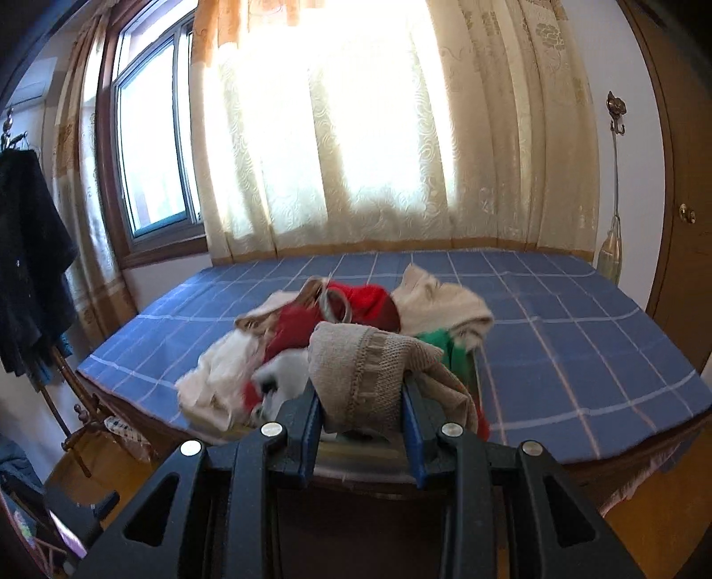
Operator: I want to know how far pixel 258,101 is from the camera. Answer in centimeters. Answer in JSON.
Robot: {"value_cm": 52.5}
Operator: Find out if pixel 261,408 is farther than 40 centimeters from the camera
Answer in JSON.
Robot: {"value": false}
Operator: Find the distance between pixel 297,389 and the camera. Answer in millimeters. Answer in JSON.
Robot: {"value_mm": 204}
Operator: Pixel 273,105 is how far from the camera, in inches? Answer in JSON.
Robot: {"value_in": 20.8}
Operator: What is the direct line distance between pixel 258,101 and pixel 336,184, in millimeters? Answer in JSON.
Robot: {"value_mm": 322}
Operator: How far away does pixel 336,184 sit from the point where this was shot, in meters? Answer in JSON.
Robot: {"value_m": 0.629}
